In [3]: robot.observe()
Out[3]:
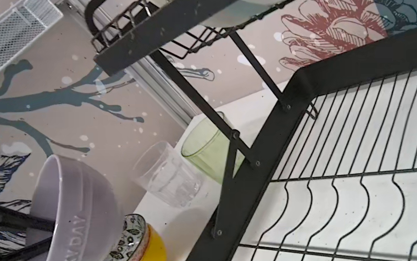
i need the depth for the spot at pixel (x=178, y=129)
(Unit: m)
About 0.958 m.

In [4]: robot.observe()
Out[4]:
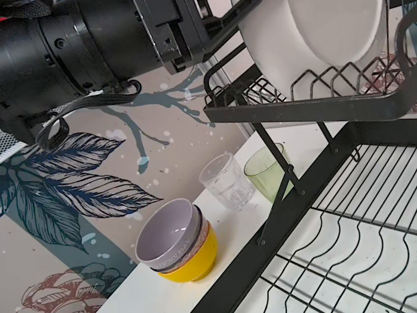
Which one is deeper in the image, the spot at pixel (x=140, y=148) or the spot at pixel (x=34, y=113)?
The spot at pixel (x=140, y=148).

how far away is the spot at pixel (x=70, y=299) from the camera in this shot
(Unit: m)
About 0.808 m.

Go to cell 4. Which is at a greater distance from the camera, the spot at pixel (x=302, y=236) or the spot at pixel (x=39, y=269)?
The spot at pixel (x=39, y=269).

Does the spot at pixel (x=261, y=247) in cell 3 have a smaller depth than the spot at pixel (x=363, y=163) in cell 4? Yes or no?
Yes.

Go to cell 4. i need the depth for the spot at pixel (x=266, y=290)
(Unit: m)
About 0.447 m.

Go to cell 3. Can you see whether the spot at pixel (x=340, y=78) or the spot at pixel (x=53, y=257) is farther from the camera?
The spot at pixel (x=340, y=78).

